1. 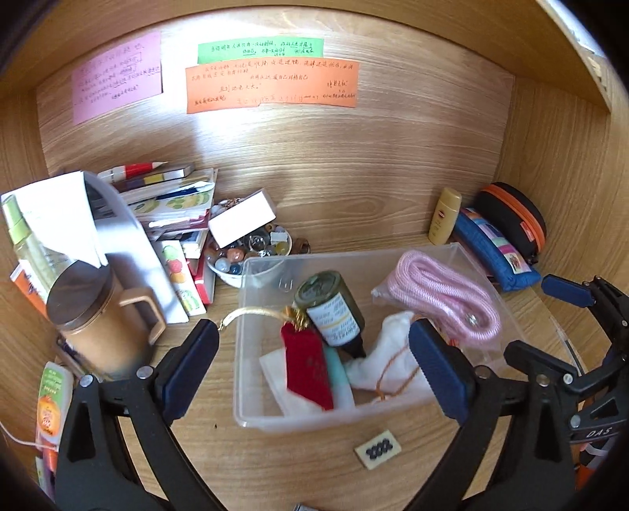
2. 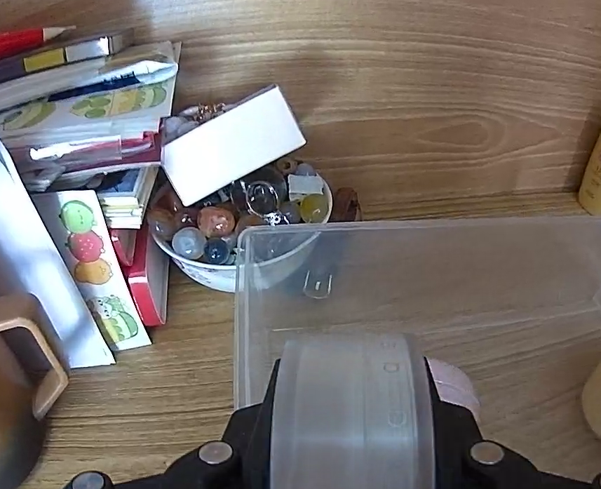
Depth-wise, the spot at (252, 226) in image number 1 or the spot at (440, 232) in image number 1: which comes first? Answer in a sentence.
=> The spot at (252, 226) in image number 1 is closer to the camera.
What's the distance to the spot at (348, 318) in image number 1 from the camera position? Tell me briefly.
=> Approximately 176 millimetres.
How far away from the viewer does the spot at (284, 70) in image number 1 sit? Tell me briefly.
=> Close to 217 millimetres.
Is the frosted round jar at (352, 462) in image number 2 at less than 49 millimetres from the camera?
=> Nope
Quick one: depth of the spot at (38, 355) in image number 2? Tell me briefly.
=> Around 188 millimetres.
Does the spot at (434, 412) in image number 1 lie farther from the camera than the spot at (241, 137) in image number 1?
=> Nope
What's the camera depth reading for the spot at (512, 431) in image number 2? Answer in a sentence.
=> The depth is 192 millimetres.
